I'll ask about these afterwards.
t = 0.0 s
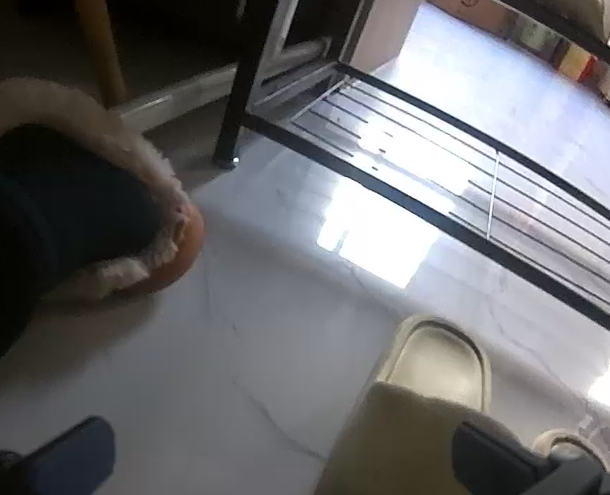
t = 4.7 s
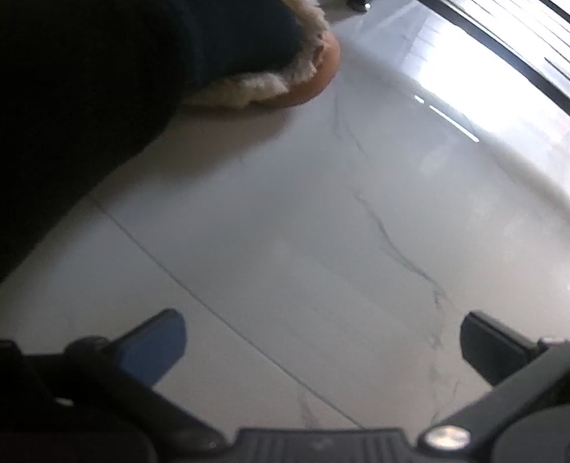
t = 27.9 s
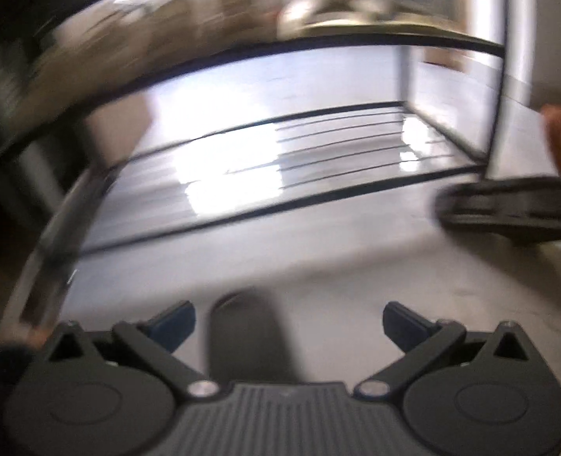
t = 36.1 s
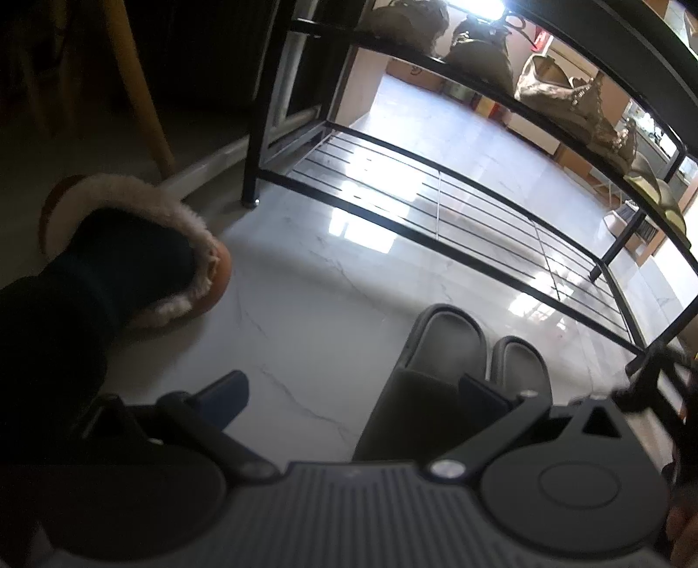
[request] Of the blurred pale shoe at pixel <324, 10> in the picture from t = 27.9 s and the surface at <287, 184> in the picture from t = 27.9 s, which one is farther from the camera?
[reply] The surface at <287, 184> in the picture from t = 27.9 s.
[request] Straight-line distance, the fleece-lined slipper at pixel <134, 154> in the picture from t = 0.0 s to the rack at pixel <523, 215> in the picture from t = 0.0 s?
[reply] 55.3 cm.
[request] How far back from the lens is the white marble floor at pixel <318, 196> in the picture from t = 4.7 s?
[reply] 28.6 cm.
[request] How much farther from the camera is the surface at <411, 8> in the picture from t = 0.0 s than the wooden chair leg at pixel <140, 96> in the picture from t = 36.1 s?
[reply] 75.4 cm.
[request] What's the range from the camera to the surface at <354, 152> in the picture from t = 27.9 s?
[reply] 57.9 cm.
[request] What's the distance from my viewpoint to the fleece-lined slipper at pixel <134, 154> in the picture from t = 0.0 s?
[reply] 34.0 cm.
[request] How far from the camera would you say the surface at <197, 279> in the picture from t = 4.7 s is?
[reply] 23.9 cm.
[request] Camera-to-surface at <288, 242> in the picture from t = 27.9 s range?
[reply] 42.0 cm.
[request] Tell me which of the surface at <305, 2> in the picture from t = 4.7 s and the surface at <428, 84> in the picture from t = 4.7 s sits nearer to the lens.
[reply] The surface at <305, 2> in the picture from t = 4.7 s.
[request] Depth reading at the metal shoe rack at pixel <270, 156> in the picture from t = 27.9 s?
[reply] 61.6 cm.
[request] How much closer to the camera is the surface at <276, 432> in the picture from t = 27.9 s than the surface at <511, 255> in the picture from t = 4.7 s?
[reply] 25.5 cm.
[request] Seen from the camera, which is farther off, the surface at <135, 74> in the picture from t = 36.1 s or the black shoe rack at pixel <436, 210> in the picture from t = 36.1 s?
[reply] The black shoe rack at pixel <436, 210> in the picture from t = 36.1 s.
